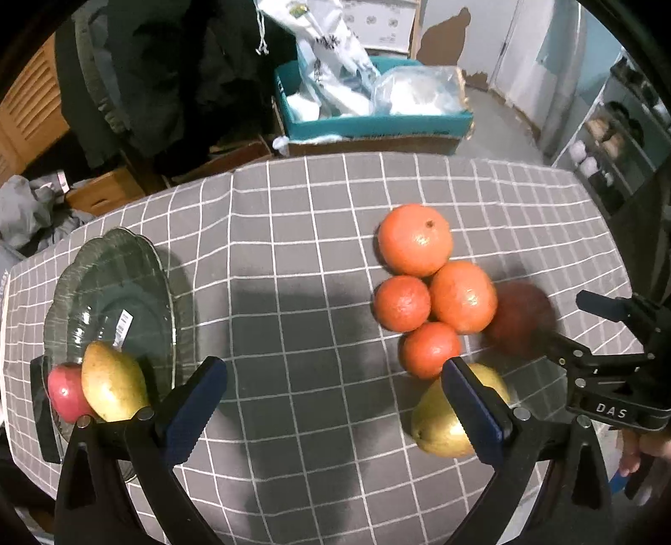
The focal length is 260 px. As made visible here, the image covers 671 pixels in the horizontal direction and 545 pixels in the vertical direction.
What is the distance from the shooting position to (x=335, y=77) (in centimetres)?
37.0

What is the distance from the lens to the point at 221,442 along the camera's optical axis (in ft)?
0.508

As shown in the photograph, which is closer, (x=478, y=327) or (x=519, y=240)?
(x=478, y=327)

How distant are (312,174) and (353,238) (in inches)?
3.26

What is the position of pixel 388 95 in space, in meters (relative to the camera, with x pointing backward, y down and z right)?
(-0.388, -0.327, 0.098)

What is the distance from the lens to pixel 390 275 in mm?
234

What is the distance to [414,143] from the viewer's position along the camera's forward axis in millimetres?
425

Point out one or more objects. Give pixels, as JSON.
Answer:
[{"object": "clear glass bowl", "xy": [115, 268]}, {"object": "red apple", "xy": [66, 393]}, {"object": "yellow pear", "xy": [111, 387]}]

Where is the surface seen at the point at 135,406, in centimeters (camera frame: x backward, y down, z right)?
(-13.9, 10.5, -16.1)

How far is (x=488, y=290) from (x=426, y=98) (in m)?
0.412

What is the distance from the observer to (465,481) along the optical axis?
144 millimetres

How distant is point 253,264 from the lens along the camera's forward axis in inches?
8.38

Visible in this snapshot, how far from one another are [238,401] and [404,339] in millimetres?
144

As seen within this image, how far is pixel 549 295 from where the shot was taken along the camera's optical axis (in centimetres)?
23.6

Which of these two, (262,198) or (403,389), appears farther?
(262,198)

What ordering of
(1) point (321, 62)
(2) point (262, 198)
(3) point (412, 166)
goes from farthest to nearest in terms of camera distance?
1. (1) point (321, 62)
2. (3) point (412, 166)
3. (2) point (262, 198)

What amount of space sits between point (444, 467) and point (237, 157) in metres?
0.747

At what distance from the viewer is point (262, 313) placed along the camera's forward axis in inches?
7.79
